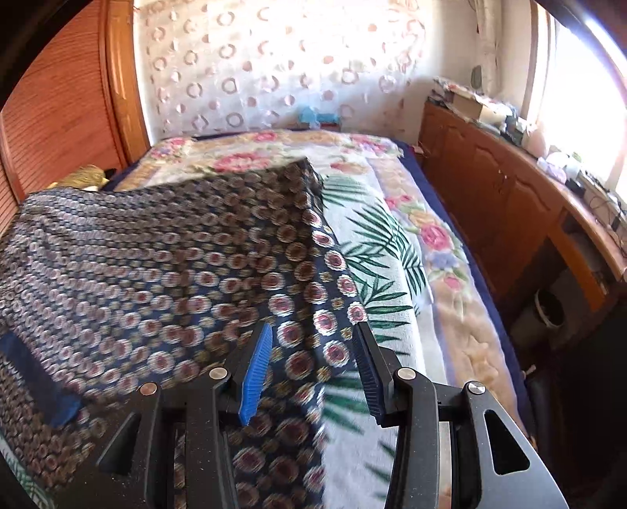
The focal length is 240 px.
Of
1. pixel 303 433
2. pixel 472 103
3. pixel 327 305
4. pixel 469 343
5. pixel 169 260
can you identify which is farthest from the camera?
pixel 472 103

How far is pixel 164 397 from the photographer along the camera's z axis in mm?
64

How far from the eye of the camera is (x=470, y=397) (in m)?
0.059

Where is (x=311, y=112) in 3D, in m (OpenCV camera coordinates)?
(-0.005, -1.246, 1.694)

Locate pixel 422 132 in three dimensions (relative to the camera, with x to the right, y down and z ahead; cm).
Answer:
(89.2, -109.5, 162.9)

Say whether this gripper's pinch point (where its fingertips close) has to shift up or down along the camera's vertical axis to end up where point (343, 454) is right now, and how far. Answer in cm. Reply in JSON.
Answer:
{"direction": "down", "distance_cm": 6.4}

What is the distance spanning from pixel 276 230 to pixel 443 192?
161.2cm

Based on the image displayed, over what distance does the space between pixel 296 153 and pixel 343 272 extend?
1.195 meters

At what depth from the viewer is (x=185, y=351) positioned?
0.138 meters

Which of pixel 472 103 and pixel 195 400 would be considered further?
pixel 472 103

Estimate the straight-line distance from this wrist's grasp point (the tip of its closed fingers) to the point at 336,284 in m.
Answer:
0.042

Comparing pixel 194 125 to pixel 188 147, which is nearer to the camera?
pixel 188 147

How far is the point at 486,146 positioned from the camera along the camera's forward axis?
91.8 centimetres

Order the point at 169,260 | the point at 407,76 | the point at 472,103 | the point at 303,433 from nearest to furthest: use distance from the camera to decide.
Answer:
the point at 303,433, the point at 169,260, the point at 472,103, the point at 407,76

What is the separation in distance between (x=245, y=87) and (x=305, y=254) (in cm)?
207.3

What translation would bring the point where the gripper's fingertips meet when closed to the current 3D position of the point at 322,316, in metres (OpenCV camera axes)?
(0.005, -0.008, 0.015)

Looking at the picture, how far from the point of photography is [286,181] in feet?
0.725

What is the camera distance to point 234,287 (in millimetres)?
169

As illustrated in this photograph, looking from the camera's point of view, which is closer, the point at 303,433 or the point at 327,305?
the point at 303,433

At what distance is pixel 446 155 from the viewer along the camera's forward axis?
1338 mm

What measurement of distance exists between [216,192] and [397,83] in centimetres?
201.7

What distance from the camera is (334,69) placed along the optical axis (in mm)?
1442

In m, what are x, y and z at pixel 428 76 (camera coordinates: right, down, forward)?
(0.945, -1.552, 1.368)

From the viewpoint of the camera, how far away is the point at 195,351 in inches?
5.46

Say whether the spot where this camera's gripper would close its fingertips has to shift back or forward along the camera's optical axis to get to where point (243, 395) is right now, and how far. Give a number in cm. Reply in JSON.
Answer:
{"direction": "back", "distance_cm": 6.1}

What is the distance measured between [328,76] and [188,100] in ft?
3.945

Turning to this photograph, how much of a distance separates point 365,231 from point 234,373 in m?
0.185
